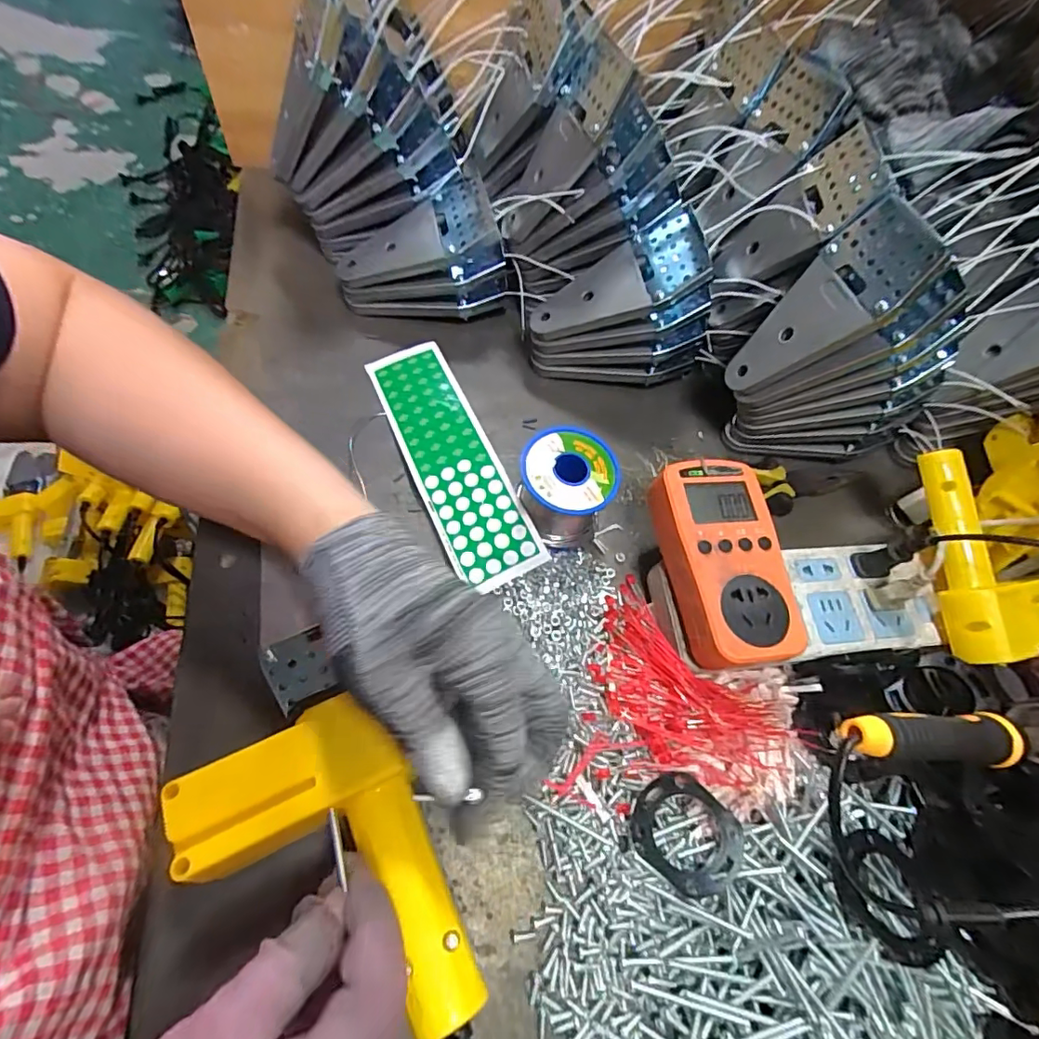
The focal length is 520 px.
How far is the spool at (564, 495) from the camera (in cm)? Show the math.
Edge pixels: (569, 427), (569, 549)
True size ≈ 8.6 cm
Size in pixels = 549 − 427 = 122 px
Distance from the camera = focal length × true size / size in pixels = 520 × 8.6 / 122 = 36.7 cm
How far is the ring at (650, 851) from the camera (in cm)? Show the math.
Edge pixels: (639, 792), (733, 878)
True size ≈ 7.1 cm
Size in pixels = √((733 − 639)² + (878 − 792)²) = 127 px
Distance from the camera = focal length × true size / size in pixels = 520 × 7.1 / 127 = 29.1 cm
